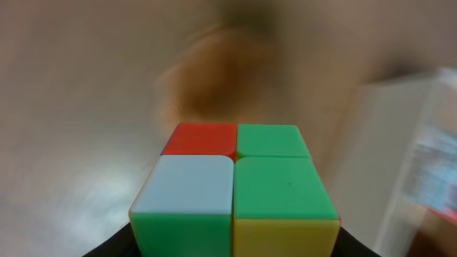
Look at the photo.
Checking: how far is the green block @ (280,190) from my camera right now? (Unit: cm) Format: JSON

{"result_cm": 6.1}

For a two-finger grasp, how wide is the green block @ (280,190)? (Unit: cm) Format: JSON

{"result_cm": 2.4}

